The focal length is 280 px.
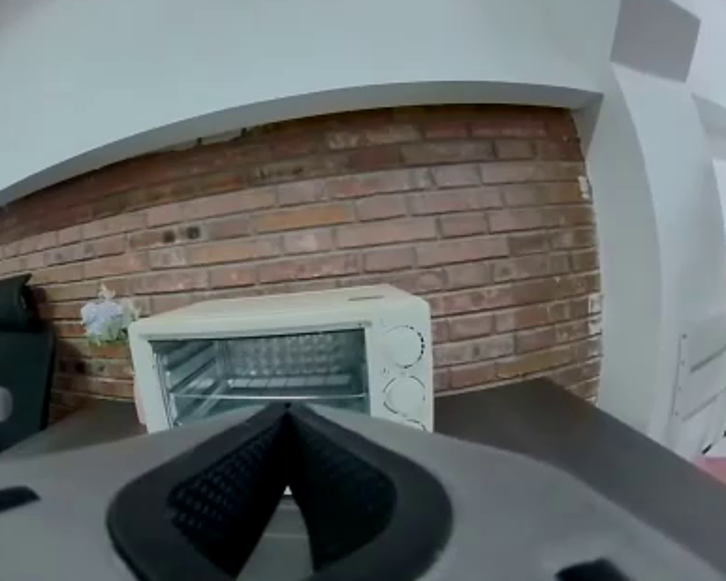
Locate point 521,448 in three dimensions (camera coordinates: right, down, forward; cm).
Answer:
(27.2, 25.9, 43.9)

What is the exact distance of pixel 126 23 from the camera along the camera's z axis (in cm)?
38.9

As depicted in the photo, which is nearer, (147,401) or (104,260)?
(147,401)

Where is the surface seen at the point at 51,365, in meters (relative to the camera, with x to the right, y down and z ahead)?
(-0.791, 0.228, 0.457)

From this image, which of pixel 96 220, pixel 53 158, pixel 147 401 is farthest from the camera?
pixel 96 220

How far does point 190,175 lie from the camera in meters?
0.58

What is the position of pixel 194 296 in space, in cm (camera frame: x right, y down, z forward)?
(-40.3, 2.0, 60.6)

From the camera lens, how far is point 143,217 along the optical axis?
0.57 metres

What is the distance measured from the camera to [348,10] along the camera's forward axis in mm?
457

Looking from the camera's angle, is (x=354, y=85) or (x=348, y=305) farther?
(x=354, y=85)

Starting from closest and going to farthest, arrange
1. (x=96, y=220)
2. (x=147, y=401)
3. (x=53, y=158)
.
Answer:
1. (x=147, y=401)
2. (x=53, y=158)
3. (x=96, y=220)

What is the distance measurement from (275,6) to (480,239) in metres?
0.71

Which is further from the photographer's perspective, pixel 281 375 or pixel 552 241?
pixel 552 241

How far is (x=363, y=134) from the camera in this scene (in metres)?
0.62

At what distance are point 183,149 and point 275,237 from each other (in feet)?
1.15

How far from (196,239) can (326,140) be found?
39.8 cm

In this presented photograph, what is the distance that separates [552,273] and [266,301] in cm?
68.1

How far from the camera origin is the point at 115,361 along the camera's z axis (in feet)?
1.94

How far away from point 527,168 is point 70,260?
4.262 feet

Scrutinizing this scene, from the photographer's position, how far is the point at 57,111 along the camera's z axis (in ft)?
1.27

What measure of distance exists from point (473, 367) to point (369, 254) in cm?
36.4

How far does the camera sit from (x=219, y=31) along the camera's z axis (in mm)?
429

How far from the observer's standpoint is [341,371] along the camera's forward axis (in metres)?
0.61
